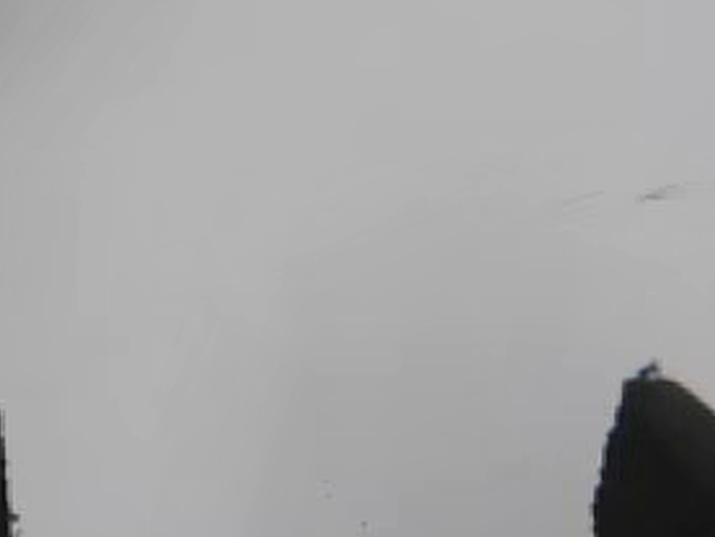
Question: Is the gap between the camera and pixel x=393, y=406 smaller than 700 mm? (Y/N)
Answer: Y

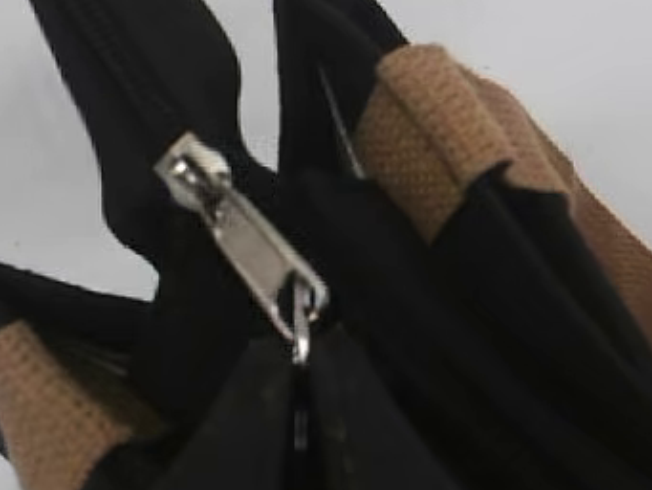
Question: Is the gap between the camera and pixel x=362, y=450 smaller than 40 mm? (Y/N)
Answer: N

